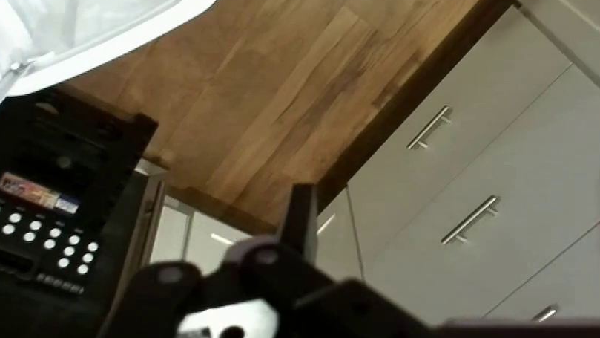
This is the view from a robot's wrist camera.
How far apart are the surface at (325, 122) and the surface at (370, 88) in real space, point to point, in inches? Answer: 5.7 inches.
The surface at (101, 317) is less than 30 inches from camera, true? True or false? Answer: False.
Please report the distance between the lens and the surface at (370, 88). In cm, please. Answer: 133.3 centimetres.
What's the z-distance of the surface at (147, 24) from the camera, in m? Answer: 0.659 metres.
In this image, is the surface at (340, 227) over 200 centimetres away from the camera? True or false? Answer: False.
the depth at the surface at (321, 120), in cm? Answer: 137.9 centimetres.
